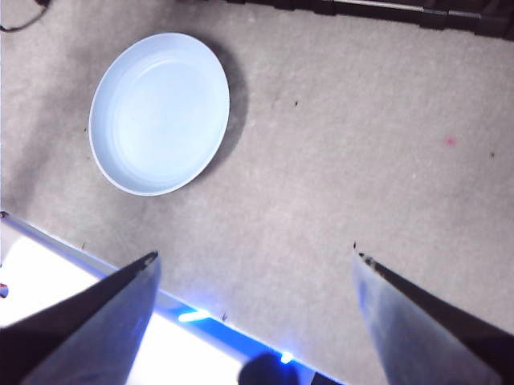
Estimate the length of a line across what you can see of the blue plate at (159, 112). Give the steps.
True size ≈ 20.0 cm
Edge pixels: (133, 193), (186, 34)
Size in pixels = √((186 − 133)² + (193 − 34)²) = 168 px
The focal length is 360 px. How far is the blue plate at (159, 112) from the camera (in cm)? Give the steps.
Distance = focal length × true size / size in pixels = 360 × 20.0 / 168 = 42.9 cm
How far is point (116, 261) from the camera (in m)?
0.458
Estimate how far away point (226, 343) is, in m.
0.396
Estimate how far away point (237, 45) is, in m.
0.437
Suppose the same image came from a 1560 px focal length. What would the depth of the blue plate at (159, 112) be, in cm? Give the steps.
Distance = focal length × true size / size in pixels = 1560 × 20.0 / 168 = 185.7 cm
